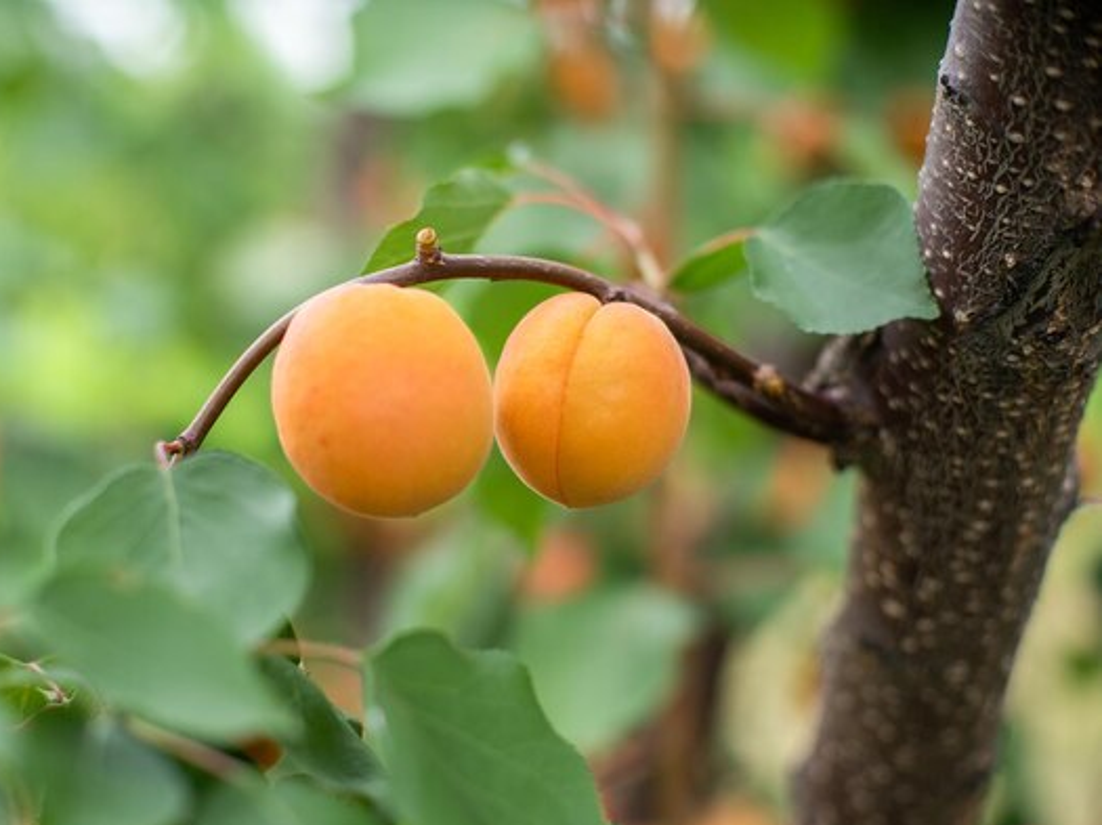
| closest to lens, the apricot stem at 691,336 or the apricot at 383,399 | the apricot |
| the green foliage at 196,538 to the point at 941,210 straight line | 7.8 inches |
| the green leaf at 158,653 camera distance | 16.3 inches |
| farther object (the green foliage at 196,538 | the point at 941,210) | the point at 941,210 |
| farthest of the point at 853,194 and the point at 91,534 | the point at 853,194 |
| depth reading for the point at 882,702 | 25.8 inches |
